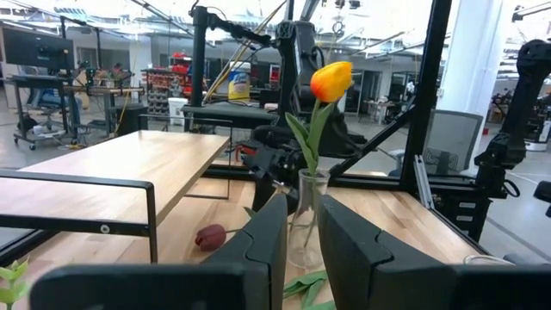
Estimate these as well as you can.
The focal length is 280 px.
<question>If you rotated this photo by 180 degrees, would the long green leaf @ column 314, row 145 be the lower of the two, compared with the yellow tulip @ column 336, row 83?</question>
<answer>No.</answer>
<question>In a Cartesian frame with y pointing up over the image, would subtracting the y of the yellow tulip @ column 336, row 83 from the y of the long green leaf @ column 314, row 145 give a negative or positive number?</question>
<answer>Negative.</answer>
